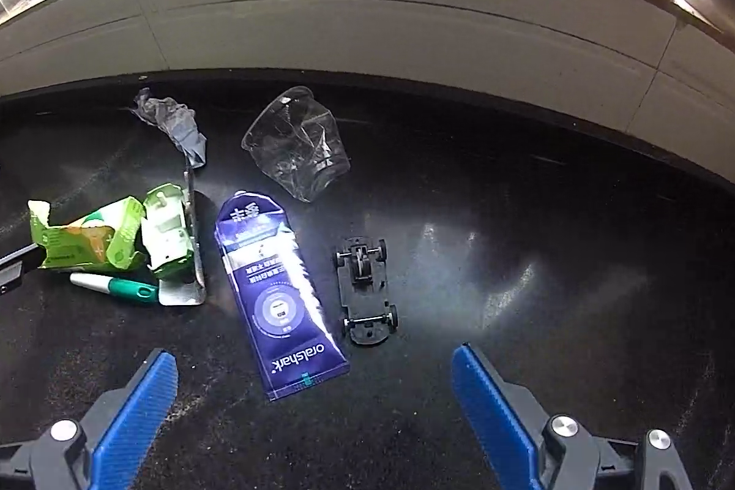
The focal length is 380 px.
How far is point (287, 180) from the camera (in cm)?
28.0
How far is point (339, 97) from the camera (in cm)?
30.4
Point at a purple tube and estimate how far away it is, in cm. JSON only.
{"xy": [281, 290], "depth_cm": 24.0}
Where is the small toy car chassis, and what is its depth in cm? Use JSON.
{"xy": [366, 290], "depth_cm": 24.6}
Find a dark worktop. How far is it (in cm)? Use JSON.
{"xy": [498, 241], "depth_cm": 25.0}
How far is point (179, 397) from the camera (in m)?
0.227
